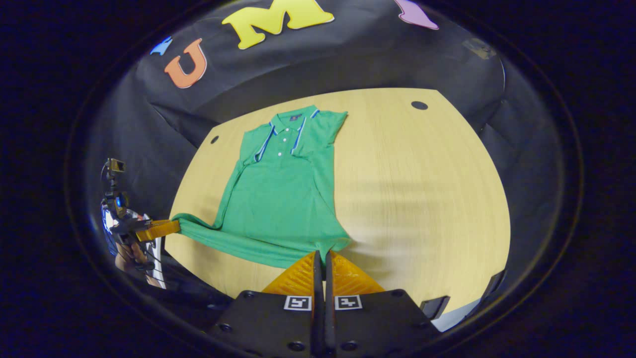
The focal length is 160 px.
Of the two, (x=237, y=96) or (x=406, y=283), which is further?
(x=237, y=96)

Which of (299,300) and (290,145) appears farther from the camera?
(290,145)

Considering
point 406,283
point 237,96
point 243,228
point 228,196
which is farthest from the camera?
point 237,96

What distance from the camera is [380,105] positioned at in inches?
16.09

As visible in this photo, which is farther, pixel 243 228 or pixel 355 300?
pixel 243 228

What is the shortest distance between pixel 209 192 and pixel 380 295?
524mm

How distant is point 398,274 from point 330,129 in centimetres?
38.7

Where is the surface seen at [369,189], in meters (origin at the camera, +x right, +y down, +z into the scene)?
(0.094, 0.012, 0.288)

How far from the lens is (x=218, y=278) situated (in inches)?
10.29

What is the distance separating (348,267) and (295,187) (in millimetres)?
245

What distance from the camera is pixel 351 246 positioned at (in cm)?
24.5

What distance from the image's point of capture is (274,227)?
29.8 centimetres

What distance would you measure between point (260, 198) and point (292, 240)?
0.447ft

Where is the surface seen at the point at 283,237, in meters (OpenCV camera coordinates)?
(-0.066, 0.114, 0.282)

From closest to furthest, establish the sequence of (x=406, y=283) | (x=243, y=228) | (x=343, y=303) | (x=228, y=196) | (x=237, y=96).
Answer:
(x=343, y=303), (x=406, y=283), (x=243, y=228), (x=228, y=196), (x=237, y=96)

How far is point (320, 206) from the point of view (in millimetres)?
296

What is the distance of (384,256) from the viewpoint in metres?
0.22

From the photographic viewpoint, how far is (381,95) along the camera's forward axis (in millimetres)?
439

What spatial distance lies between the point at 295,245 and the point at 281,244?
3.1cm

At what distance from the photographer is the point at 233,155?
1.562 ft

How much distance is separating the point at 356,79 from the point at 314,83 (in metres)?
0.15

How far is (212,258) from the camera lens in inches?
11.53

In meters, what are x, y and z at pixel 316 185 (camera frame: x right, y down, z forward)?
(-0.006, 0.004, 0.322)
